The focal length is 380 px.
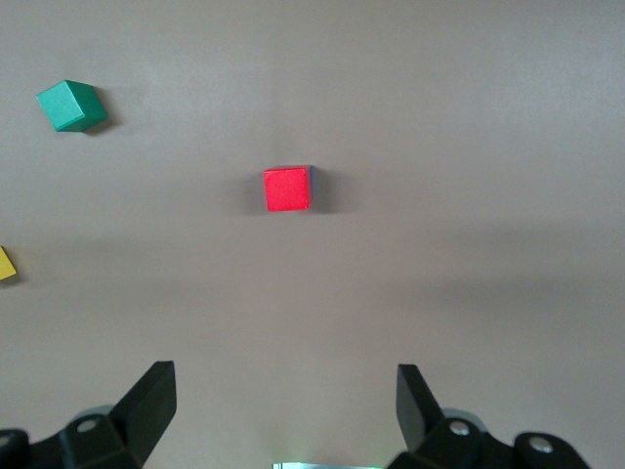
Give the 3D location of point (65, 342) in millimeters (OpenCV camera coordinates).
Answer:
(-417, 178, 626)

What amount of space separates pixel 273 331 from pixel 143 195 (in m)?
0.284

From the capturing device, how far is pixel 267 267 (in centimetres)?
56.7

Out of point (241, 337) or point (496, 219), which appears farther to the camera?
point (241, 337)

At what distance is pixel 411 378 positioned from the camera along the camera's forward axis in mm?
134

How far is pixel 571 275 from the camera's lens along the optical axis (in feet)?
1.755

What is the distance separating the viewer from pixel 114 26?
1.639 feet

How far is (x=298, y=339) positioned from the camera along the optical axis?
59.3 centimetres

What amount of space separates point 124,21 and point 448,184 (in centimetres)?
48.6

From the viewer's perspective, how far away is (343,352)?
0.593 metres

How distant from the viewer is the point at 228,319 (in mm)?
594

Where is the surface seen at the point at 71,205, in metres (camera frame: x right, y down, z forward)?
(-0.368, -0.046, 0.566)

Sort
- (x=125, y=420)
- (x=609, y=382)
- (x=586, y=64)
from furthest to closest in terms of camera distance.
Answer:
(x=609, y=382), (x=586, y=64), (x=125, y=420)

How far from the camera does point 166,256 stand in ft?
1.887

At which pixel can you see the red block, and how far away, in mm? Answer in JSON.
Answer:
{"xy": [287, 189], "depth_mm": 445}

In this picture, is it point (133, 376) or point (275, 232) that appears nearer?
point (275, 232)

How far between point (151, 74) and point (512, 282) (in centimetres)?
58.5

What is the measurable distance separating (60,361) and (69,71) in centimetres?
46.5
